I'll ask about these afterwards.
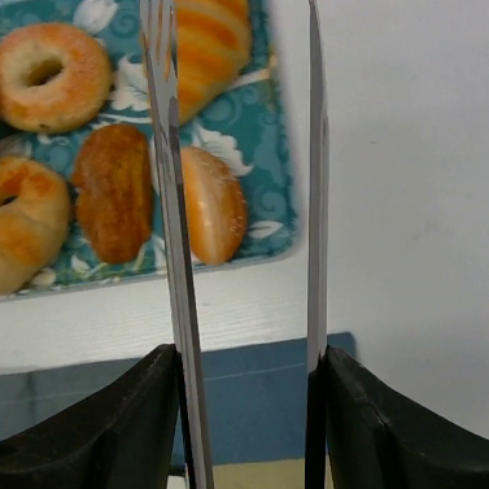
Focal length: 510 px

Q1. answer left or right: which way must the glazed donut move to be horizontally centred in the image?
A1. Right

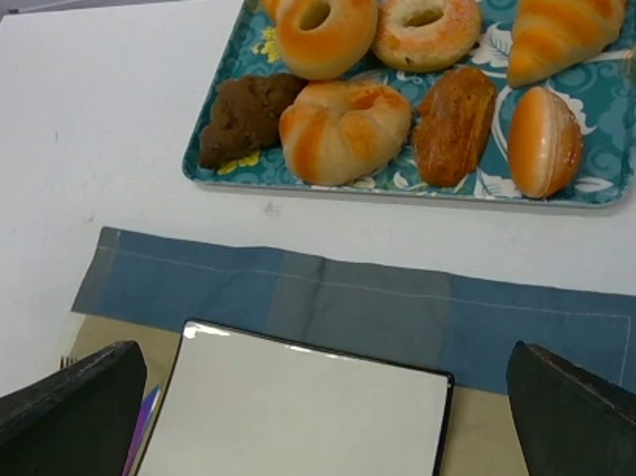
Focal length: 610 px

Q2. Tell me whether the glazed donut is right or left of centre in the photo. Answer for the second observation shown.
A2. Right

